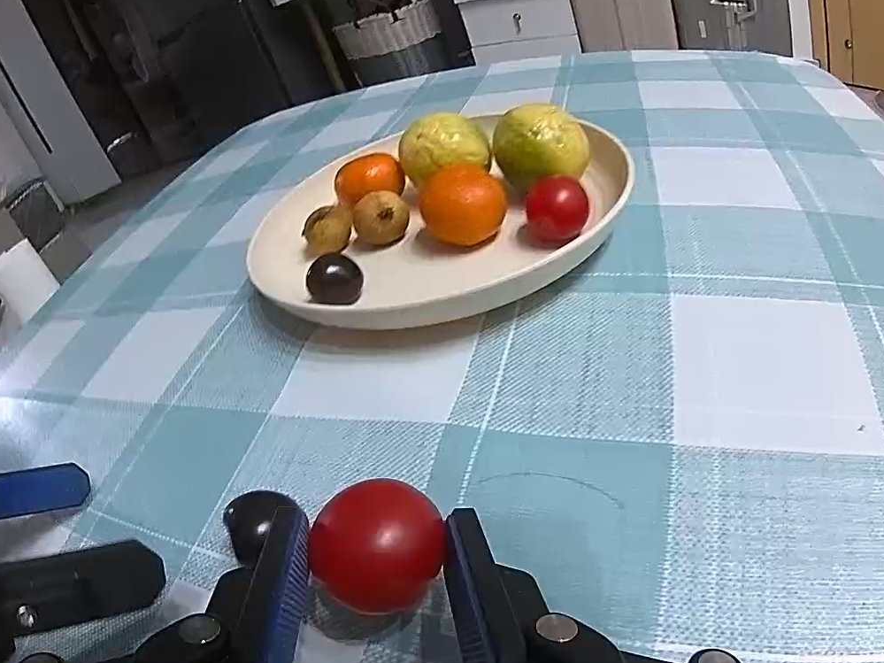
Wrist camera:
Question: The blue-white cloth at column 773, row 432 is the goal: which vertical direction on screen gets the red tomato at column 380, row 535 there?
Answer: up

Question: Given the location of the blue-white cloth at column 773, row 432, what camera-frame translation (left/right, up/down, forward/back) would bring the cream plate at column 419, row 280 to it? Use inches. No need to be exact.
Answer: 4 to the right, 3 down, 4 back

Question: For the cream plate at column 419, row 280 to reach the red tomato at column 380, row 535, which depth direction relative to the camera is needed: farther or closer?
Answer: closer

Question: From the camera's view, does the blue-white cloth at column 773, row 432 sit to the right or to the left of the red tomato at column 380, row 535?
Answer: right

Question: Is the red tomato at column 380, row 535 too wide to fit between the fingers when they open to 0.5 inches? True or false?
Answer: true

